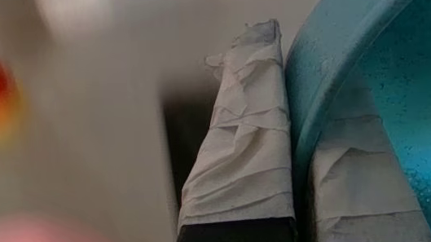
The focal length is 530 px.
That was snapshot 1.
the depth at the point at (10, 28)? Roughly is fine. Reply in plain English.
460 mm.
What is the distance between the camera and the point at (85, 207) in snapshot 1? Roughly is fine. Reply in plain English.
It's 364 mm away.
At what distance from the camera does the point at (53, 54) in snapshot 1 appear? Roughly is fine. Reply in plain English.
Approximately 439 mm.
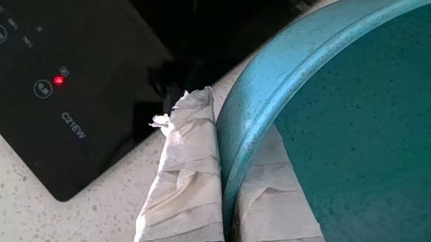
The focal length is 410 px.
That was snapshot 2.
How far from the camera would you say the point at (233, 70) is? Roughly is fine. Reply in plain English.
Approximately 291 mm.
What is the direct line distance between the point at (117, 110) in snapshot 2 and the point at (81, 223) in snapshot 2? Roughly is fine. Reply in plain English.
Around 86 mm.
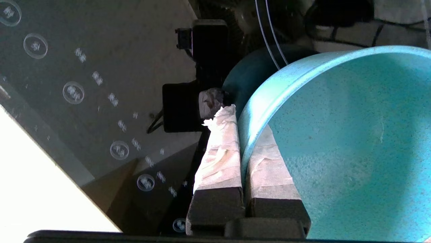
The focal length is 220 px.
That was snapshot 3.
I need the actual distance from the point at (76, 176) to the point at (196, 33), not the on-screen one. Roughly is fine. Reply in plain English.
Around 135 mm, point to point.
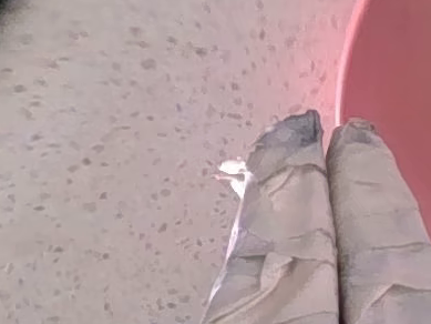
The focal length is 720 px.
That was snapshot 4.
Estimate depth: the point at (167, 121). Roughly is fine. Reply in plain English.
Roughly 269 mm from the viewpoint.
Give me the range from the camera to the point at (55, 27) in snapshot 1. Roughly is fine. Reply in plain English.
Roughly 454 mm from the viewpoint.
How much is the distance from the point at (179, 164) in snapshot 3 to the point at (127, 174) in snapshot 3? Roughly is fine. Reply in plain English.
Close to 40 mm.
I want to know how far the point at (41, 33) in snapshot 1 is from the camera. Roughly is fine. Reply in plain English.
The point at (41, 33) in snapshot 1 sits about 454 mm away.
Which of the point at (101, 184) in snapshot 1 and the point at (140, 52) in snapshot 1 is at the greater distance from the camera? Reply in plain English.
The point at (140, 52) in snapshot 1, it's more distant.
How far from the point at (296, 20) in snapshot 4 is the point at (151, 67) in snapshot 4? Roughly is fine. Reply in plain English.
About 55 mm.
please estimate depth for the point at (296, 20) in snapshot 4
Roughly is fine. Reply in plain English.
The depth is 259 mm.
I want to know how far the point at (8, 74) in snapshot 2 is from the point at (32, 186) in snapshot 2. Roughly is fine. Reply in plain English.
They're about 80 mm apart.
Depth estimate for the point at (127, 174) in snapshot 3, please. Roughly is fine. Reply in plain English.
Roughly 161 mm from the viewpoint.
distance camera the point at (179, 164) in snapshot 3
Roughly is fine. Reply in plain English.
162 mm.
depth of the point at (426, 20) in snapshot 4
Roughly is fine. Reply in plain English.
That's 263 mm.
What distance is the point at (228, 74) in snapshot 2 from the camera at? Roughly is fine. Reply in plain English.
Around 291 mm.
